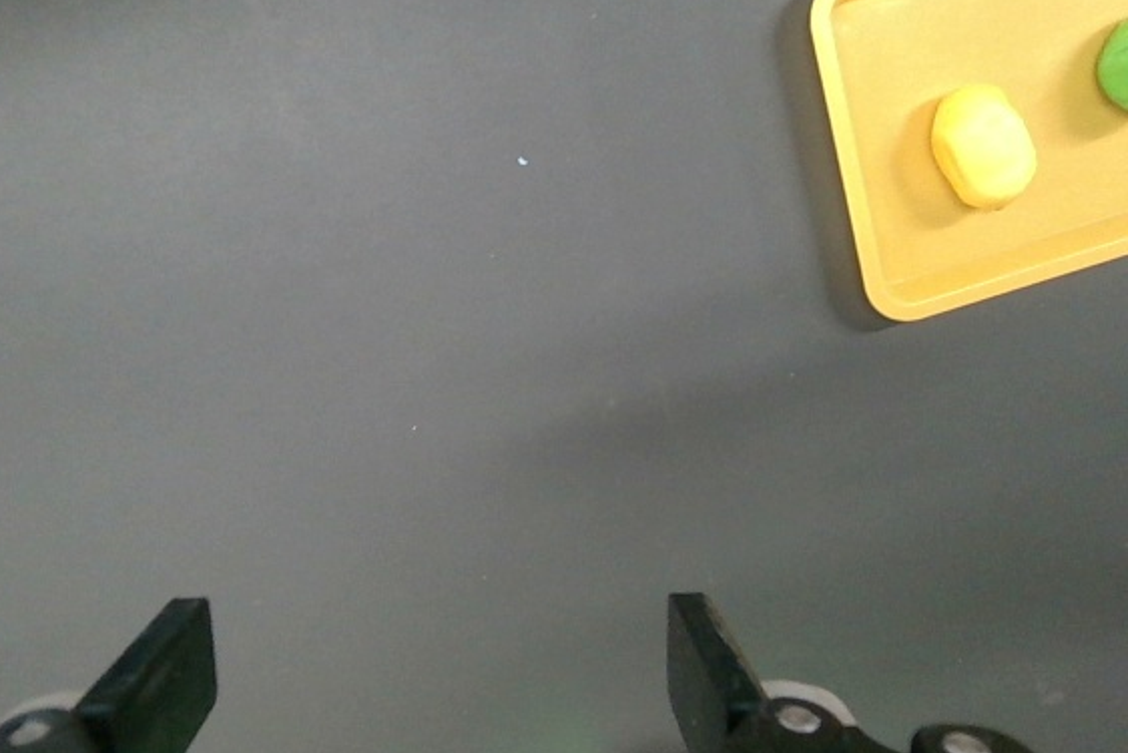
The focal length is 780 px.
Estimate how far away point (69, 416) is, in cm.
63.0
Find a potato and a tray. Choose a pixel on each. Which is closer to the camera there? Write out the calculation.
Potato: pixel (982, 145), depth ≈ 53.5 cm
Tray: pixel (910, 276), depth ≈ 61.2 cm
Depths: 53.5 < 61.2
Closer to the camera: potato
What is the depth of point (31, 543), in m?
0.66
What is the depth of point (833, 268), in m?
0.61
